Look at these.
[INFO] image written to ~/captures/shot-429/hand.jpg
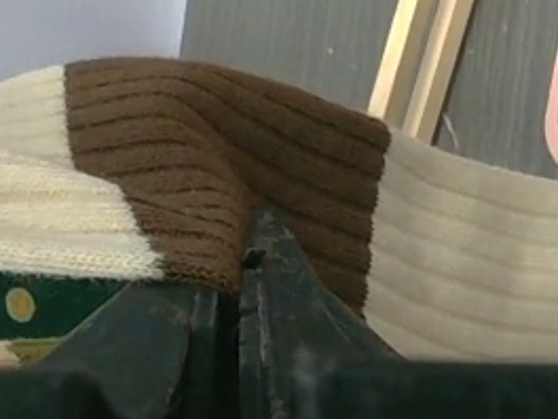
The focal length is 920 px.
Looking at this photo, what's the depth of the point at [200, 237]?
121 mm.

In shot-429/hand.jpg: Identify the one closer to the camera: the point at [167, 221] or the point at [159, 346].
The point at [159, 346].

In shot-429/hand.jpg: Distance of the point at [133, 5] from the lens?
755 mm.

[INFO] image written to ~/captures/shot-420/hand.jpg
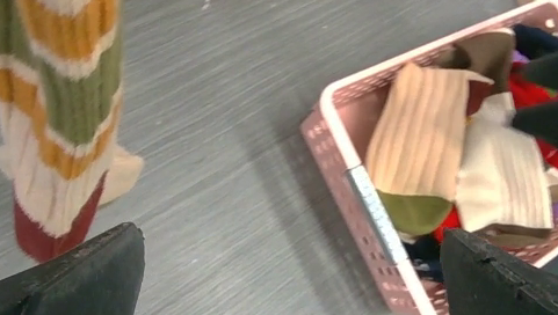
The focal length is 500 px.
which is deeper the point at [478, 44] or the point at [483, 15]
The point at [483, 15].

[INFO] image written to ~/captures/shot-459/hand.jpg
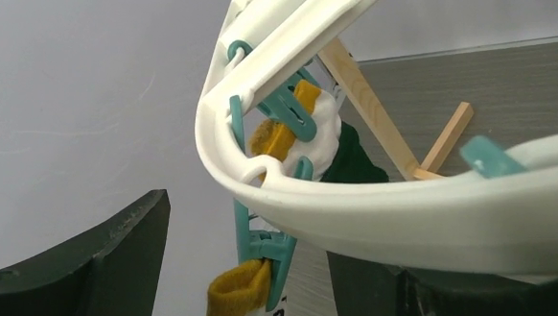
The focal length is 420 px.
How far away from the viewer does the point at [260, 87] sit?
143 mm.

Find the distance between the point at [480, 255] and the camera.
77 mm.

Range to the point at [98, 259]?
83 mm.

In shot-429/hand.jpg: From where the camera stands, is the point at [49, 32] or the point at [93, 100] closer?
The point at [93, 100].

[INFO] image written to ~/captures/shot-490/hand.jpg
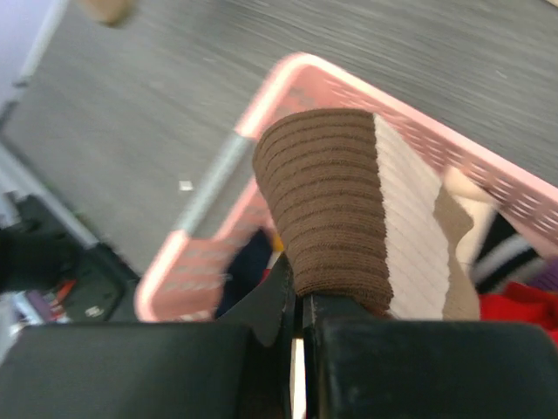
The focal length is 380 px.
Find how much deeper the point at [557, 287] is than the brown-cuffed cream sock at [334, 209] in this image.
104 mm.

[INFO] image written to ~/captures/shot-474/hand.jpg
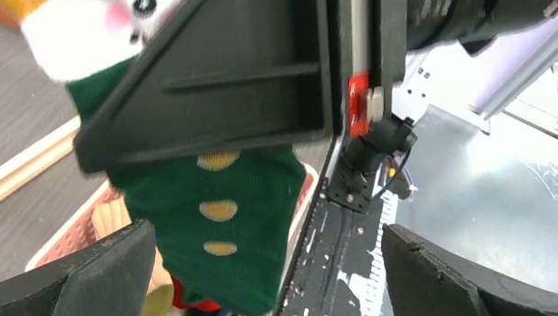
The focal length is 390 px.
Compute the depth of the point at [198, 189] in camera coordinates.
166 mm.

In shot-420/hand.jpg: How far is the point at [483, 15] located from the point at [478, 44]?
148 mm.

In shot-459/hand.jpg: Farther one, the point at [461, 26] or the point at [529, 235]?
The point at [461, 26].

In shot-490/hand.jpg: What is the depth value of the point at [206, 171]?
364 mm.

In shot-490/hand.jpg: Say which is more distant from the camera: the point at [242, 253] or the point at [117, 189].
The point at [117, 189].

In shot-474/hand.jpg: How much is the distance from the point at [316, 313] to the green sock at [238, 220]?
358 mm.

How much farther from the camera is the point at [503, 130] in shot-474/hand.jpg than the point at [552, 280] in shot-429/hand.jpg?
691 mm.

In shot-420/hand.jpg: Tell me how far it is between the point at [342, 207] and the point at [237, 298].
119 mm.

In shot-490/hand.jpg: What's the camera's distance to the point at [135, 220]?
400 mm.

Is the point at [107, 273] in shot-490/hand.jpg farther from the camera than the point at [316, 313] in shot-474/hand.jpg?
No.

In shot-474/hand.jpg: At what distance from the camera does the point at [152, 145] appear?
124 mm.

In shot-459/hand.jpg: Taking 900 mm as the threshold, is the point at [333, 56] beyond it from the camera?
No.

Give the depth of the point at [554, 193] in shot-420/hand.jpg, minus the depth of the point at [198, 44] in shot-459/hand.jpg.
-205 mm.

